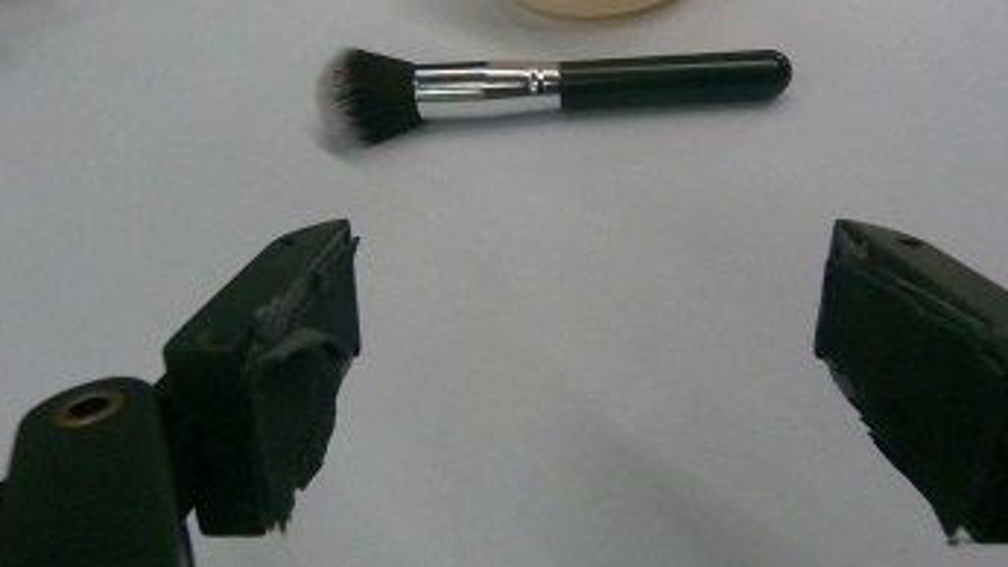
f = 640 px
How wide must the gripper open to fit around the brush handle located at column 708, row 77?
17 millimeters

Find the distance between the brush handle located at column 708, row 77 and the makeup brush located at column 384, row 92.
112 millimeters

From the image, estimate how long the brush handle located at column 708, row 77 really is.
78 millimeters

